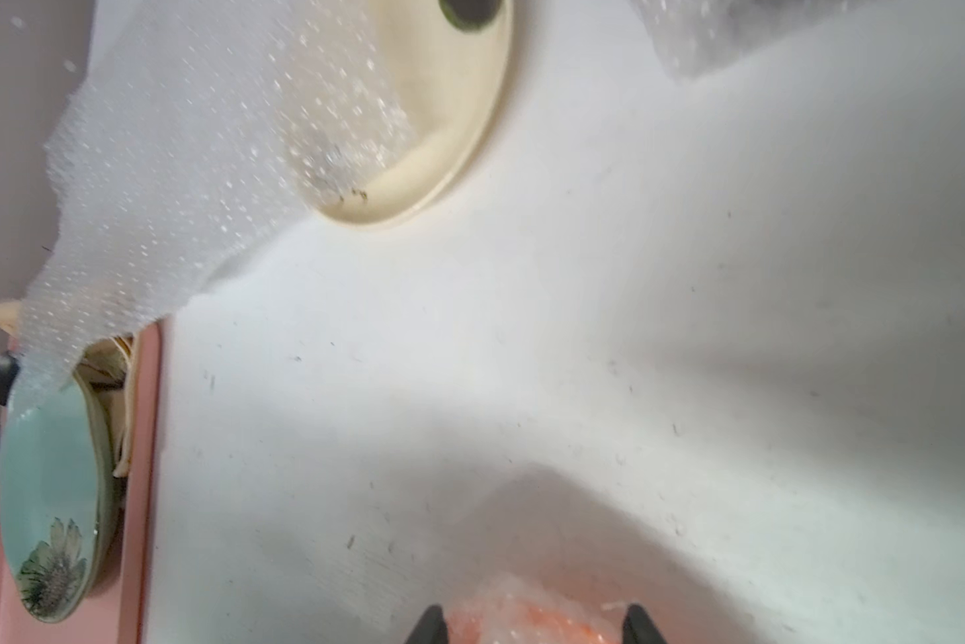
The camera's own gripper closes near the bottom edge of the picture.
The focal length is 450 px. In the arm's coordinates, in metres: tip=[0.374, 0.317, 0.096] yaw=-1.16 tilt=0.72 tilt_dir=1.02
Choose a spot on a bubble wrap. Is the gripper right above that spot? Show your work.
Bubble wrap: pixel (226, 149)
Where the gripper would land: (630, 546)
Error right in the picture: about -0.240 m
Error up in the picture: about 0.197 m
Picture right, in the arm's axes = (cos(yaw), sin(yaw)) = (cos(-1.16), sin(-1.16)) = (0.399, -0.917)
Picture up, in the arm's axes = (-sin(yaw), cos(yaw)) = (0.917, 0.399)
Move = error right * picture right + error up * picture up = -0.240 * (0.399, -0.917) + 0.197 * (0.917, 0.399) = (0.085, 0.299) m
Target = tip + move = (0.374, 0.317) + (0.085, 0.299) = (0.459, 0.616) m
Distance to move = sqrt(0.085^2 + 0.299^2) = 0.311 m
Lined up (within 0.02 m)? 0.311 >= 0.02, so no
